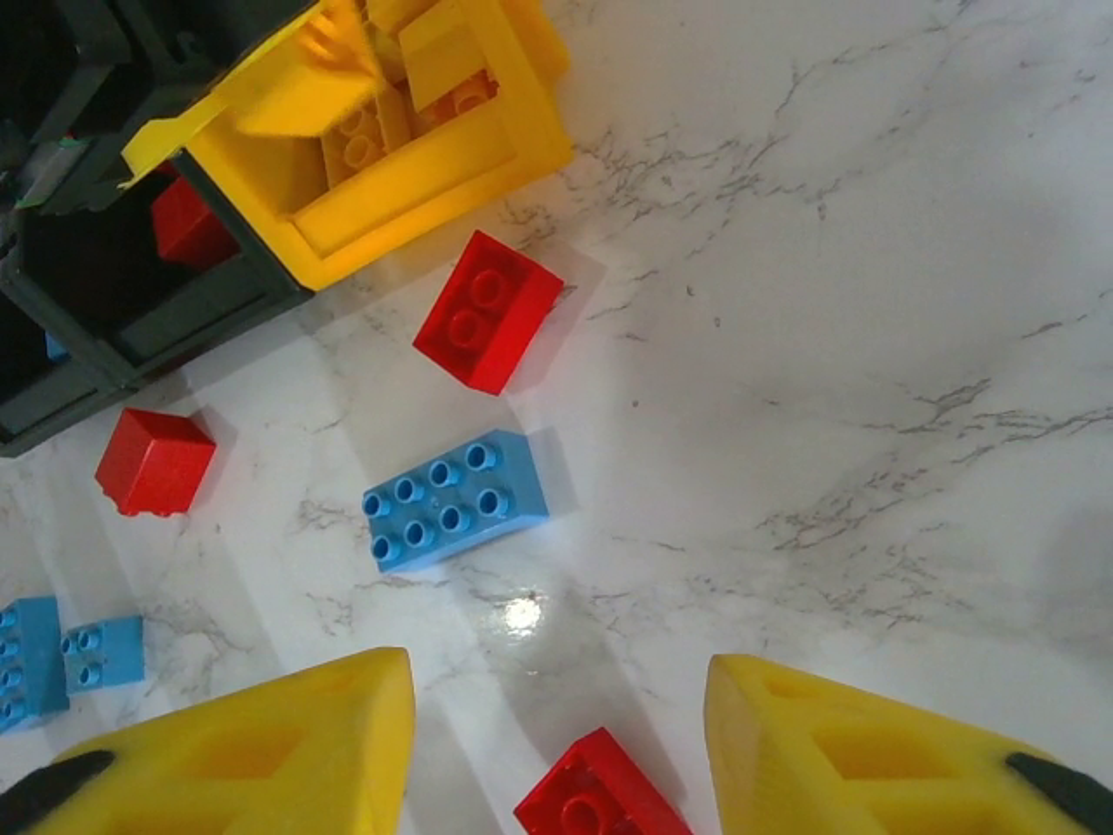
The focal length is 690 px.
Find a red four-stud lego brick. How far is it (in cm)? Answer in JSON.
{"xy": [489, 312], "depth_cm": 23.9}
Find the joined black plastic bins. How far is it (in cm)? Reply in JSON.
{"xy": [124, 333], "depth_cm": 30.2}
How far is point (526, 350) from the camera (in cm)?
25.1
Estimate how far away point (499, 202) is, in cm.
26.7
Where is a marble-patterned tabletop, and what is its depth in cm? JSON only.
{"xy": [868, 348], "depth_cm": 19.5}
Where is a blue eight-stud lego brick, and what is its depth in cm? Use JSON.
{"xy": [458, 501], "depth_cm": 23.4}
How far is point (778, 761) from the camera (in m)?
0.07
